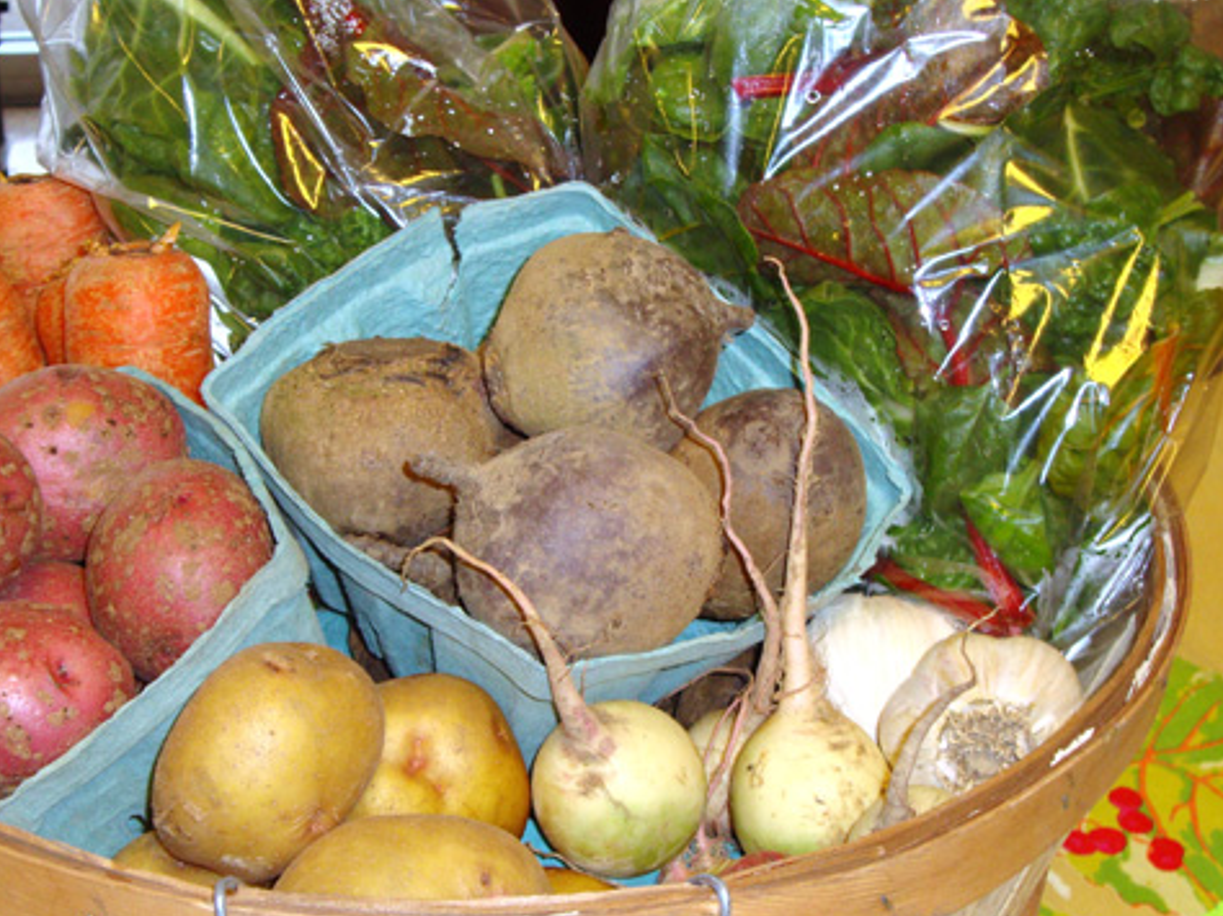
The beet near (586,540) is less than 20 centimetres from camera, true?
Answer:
No.
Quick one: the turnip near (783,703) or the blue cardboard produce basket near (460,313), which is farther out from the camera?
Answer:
The blue cardboard produce basket.
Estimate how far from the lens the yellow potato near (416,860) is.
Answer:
45.8 centimetres.
